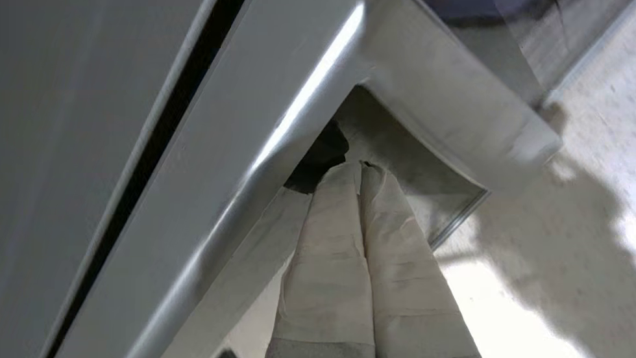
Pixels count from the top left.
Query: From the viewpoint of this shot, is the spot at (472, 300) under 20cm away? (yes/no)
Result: no
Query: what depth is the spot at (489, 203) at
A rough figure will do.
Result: ~34cm
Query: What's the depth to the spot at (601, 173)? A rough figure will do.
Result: ~30cm
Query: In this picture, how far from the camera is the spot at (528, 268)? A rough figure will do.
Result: ~32cm
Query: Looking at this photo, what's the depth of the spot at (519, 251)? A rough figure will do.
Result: ~33cm
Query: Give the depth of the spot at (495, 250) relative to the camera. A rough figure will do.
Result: ~34cm
